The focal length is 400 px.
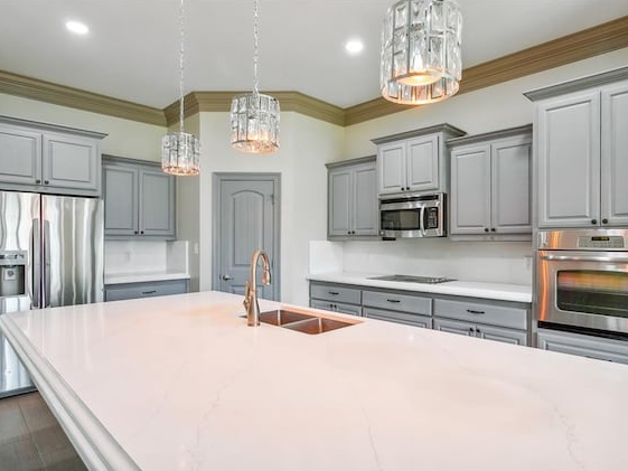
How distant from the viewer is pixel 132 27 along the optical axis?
2.92m

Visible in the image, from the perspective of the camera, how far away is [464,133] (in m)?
3.66

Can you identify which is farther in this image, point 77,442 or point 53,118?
point 53,118

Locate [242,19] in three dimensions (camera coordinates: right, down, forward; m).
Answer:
(-0.50, -1.50, 2.81)

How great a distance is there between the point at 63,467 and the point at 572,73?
4.30 m

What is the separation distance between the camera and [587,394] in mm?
964

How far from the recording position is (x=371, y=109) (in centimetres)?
444

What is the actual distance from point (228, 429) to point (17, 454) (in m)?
2.45

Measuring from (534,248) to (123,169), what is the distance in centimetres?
385

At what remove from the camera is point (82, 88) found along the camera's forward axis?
4.05 meters

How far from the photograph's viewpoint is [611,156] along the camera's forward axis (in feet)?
7.61

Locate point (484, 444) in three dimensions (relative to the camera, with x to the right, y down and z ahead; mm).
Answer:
(316, 389, 739)

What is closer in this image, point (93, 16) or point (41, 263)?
point (93, 16)

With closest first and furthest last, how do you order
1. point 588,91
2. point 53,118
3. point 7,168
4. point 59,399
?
1. point 59,399
2. point 588,91
3. point 7,168
4. point 53,118

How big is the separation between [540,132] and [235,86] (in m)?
2.77

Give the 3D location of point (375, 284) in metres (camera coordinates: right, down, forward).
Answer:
(0.55, 0.44, 3.59)

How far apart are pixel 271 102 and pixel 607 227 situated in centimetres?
207

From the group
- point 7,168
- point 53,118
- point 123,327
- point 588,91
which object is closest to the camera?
point 123,327

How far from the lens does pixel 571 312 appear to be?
245 centimetres

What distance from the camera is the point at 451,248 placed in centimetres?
378

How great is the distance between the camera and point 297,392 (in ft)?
3.29

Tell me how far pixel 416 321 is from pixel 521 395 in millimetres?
2363

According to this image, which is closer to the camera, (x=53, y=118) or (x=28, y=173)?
(x=28, y=173)
